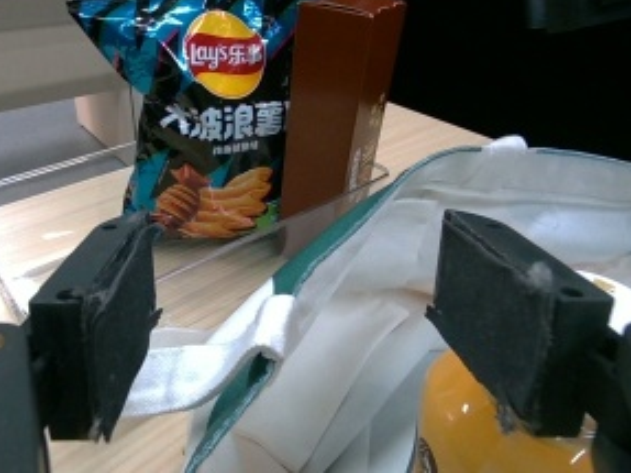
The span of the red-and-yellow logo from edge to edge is 5.5 centimeters.
